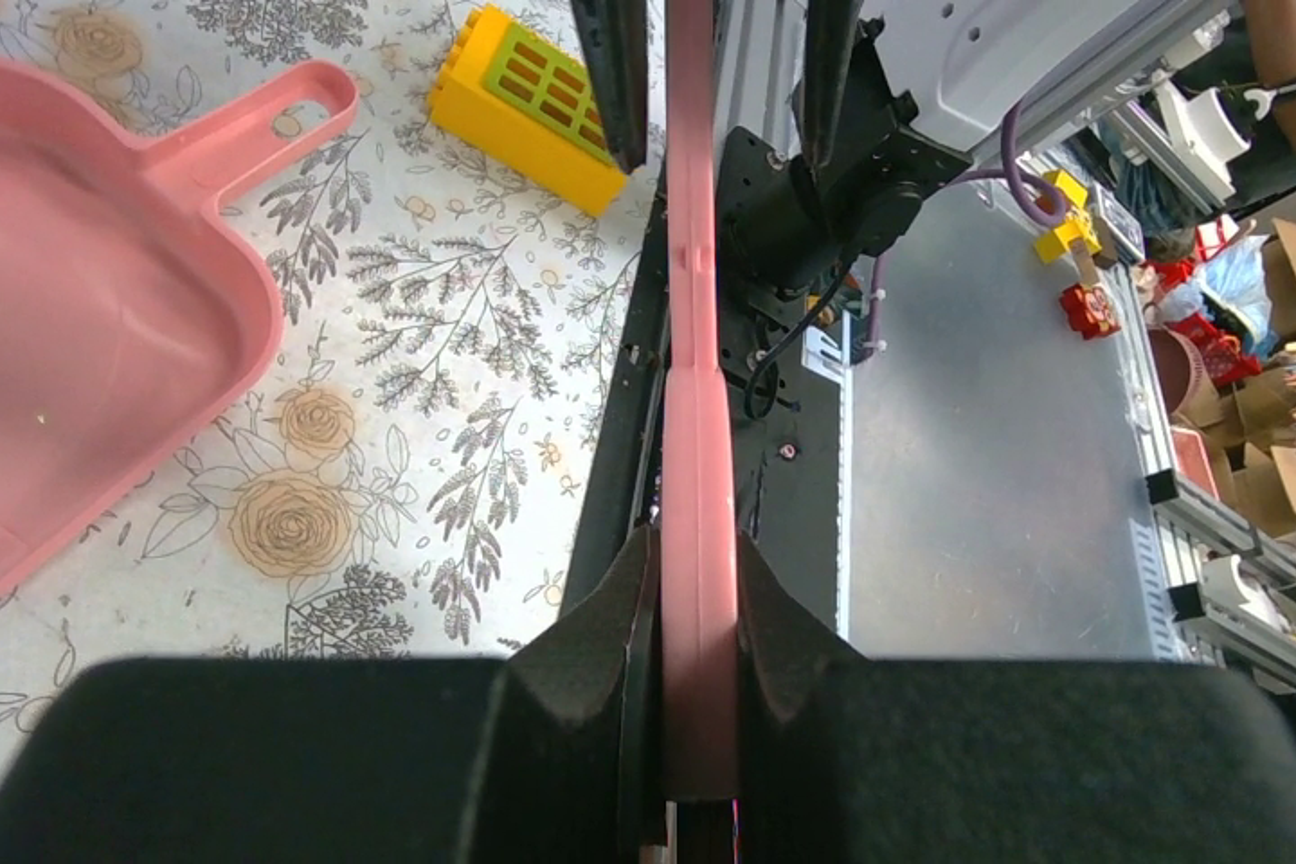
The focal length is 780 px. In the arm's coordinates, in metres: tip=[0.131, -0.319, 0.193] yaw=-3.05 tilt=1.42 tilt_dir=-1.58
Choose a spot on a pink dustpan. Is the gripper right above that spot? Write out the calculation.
Pink dustpan: pixel (108, 296)
Going straight down, the gripper lands at: (416, 691)
Error right in the image ≈ -0.131 m
Error up in the image ≈ 0.116 m
Image right, in the arm's axes = (cos(yaw), sin(yaw)) = (cos(-3.05), sin(-3.05)) = (-0.996, -0.091)
Image up, in the arm's axes = (-sin(yaw), cos(yaw)) = (0.091, -0.996)
Move = error right · image right + error up · image up = -0.131 · (-0.996, -0.091) + 0.116 · (0.091, -0.996) = (0.141, -0.104) m
New position = tip + move = (0.131, -0.319) + (0.141, -0.104) = (0.272, -0.423) m
Distance to move = √(0.141² + (-0.104)²) = 0.175 m
Lined up (within 0.02 m)? 0.175 ≥ 0.02, so no
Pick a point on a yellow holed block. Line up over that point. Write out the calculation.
Yellow holed block: pixel (512, 94)
Going straight down, the gripper lands at: (416, 691)
Error right in the image ≈ -0.017 m (measured in the arm's xy plane; from this camera angle, the point appears right of the landing spot)
Error up in the image ≈ 0.273 m
Image right, in the arm's axes = (cos(yaw), sin(yaw)) = (cos(-3.05), sin(-3.05)) = (-0.996, -0.091)
Image up, in the arm's axes = (-sin(yaw), cos(yaw)) = (0.091, -0.996)
Move = error right · image right + error up · image up = -0.017 · (-0.996, -0.091) + 0.273 · (0.091, -0.996) = (0.042, -0.270) m
New position = tip + move = (0.131, -0.319) + (0.042, -0.270) = (0.173, -0.589) m
Distance to move = √(0.042² + (-0.270)²) = 0.273 m
Lined up to begin with (within 0.02 m)? 0.273 ≥ 0.02, so no
